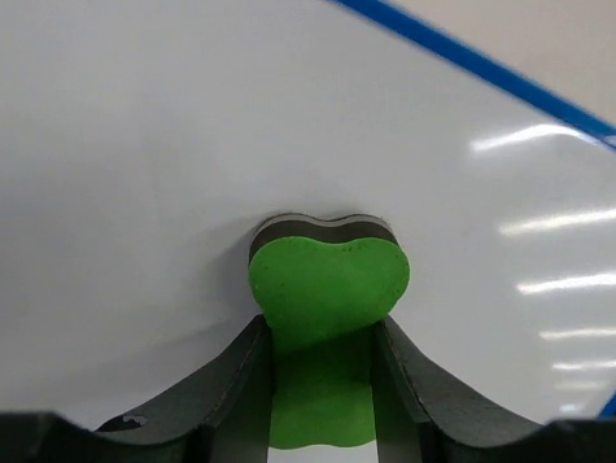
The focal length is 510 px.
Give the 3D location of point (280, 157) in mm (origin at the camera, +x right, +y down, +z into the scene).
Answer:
(-7, -18, 126)

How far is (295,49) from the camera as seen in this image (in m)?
0.12

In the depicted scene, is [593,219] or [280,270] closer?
[280,270]

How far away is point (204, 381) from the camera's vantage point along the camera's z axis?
9.3cm

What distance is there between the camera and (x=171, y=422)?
0.07 m

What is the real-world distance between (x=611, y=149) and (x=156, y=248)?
0.421 feet

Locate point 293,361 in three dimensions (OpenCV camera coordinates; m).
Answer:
(-0.004, 0.034, 0.133)

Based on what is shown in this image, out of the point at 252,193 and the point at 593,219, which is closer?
the point at 252,193

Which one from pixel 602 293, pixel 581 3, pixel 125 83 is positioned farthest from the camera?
pixel 581 3

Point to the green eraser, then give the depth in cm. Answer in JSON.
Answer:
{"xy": [328, 282], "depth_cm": 12.3}

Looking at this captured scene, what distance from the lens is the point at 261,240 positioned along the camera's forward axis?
12.4cm

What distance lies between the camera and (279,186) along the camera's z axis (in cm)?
12.9

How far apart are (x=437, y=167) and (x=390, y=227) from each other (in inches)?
0.79

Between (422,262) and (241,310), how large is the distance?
2.06 inches

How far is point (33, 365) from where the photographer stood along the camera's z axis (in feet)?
0.44

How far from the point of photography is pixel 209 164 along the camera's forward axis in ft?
0.41

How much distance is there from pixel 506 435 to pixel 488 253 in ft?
0.30

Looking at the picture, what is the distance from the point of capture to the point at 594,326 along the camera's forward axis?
16.6 cm
